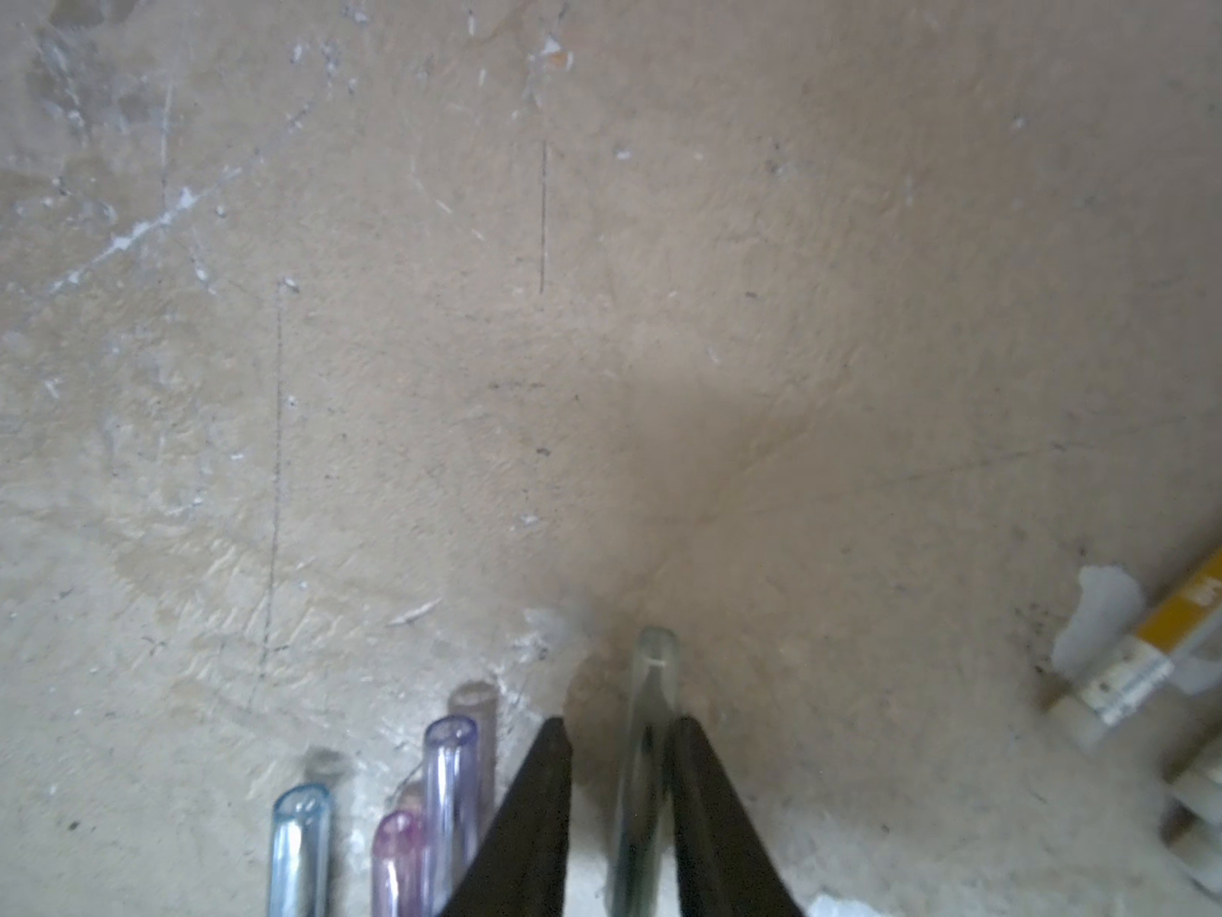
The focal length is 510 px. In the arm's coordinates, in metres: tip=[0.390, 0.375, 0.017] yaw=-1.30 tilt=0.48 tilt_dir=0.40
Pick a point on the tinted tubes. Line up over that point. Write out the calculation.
Tinted tubes: pixel (450, 786)
Going straight down, the gripper lands at: (621, 746)
Gap right in the image ≈ -0.032 m
Gap up in the image ≈ -0.008 m
Image right, in the arm's axes = (cos(yaw), sin(yaw)) = (cos(-1.30), sin(-1.30)) = (0.267, -0.964)
Image up, in the arm's axes = (-sin(yaw), cos(yaw)) = (0.964, 0.267)
Move = gap right * image right + gap up * image up = -0.032 * (0.267, -0.964) + (-0.008) * (0.964, 0.267) = (-0.016, 0.029) m
Target = tip + move = (0.390, 0.375) + (-0.016, 0.029) = (0.374, 0.404) m
Length of the move = sqrt((-0.016)^2 + 0.029^2) = 0.033 m
Lined up before the move (within 0.02 m)? 0.033 >= 0.02, so no
